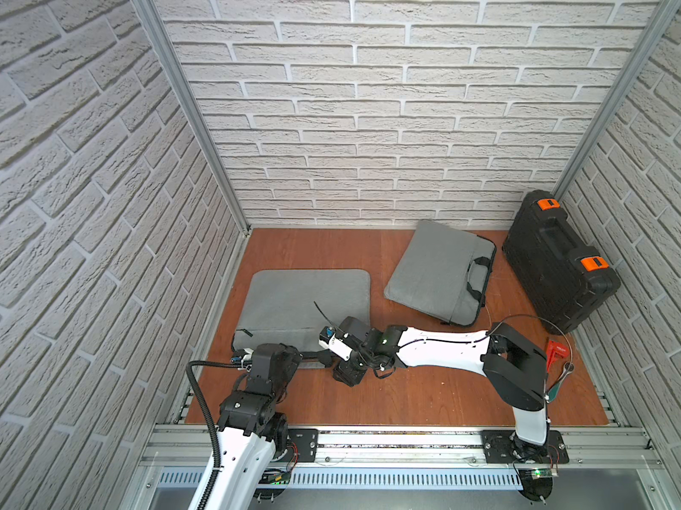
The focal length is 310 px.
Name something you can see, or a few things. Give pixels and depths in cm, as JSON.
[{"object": "aluminium base rail", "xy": [175, 446], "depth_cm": 76.8}, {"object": "black tool case orange latches", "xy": [562, 278], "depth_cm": 84.2}]
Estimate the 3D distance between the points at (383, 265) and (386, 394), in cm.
44.5
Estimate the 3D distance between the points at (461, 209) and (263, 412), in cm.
96.8
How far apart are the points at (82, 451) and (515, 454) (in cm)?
90.8
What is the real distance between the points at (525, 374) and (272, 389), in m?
0.475
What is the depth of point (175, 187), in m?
0.841
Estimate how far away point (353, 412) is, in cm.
80.8
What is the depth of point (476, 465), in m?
0.733
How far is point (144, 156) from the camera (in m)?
0.724
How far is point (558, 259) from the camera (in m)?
0.852
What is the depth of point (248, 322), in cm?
93.7
